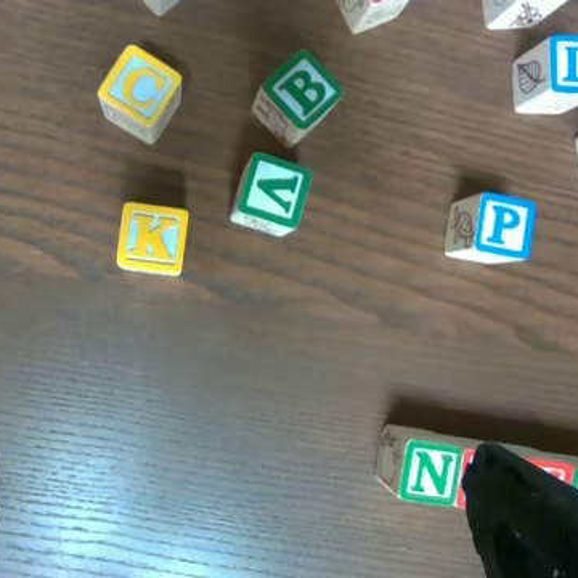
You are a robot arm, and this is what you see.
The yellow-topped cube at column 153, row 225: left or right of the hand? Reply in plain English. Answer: To line up with the yellow-topped cube at column 153, row 225, the gripper must shift left.
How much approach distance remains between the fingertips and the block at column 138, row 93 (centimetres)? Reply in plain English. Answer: The remaining forward travel before the fingers are even with the block at column 138, row 93 is 18.6 centimetres.
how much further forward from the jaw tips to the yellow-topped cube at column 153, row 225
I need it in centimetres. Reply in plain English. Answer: The yellow-topped cube at column 153, row 225 lies ahead of the gripper tips, along the gripper axis, by 15.8 centimetres.
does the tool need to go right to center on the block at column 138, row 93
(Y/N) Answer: N.
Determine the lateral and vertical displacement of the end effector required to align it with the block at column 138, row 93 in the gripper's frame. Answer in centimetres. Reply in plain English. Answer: The alignment correction needed for the block at column 138, row 93 in the gripper's own frame is 4.0 centimetres to the left and 4.7 centimetres up.
